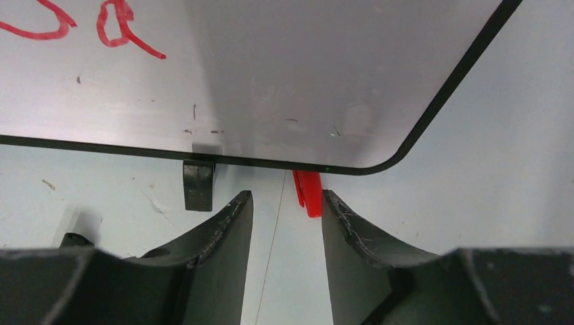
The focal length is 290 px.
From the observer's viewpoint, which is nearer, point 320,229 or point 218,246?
point 218,246

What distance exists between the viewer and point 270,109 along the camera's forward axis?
0.12 metres

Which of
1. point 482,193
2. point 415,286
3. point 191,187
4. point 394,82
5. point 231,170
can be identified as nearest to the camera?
point 415,286

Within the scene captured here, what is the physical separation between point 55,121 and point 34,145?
0.072 feet

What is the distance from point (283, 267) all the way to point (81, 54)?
0.14 m

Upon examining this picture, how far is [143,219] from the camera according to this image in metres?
0.15

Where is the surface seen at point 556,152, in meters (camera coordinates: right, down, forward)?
(0.182, -0.007, 0.197)

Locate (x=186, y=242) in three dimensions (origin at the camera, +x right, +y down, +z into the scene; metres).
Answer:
(-0.030, 0.023, 0.084)

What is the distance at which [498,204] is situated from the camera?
0.625 ft

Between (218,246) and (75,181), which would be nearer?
(218,246)

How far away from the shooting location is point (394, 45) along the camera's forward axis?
9.8 centimetres

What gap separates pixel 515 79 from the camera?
191 mm

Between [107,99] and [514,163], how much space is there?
0.771ft

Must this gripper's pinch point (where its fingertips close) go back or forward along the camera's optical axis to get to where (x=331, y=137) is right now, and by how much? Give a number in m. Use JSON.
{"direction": "back", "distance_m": 0.019}

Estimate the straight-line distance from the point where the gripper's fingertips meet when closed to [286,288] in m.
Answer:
0.06

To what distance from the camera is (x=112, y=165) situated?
0.15 m

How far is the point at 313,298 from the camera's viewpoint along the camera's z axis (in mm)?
171

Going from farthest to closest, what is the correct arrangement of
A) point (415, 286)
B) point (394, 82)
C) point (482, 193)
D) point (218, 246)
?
point (482, 193)
point (394, 82)
point (218, 246)
point (415, 286)

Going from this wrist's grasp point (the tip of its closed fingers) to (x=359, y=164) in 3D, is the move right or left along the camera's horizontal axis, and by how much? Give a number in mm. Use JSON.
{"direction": "right", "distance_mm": 37}

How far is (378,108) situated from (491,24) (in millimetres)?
45

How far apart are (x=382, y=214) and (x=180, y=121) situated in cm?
12.7

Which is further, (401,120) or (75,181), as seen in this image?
(75,181)

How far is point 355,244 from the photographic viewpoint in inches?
3.17

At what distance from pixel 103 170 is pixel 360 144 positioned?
0.432ft

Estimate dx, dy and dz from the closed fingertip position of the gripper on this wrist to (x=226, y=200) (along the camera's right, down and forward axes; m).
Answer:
(-0.033, 0.002, 0.013)

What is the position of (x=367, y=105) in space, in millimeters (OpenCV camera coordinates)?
(32, -23, 117)

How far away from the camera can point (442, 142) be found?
0.18 meters
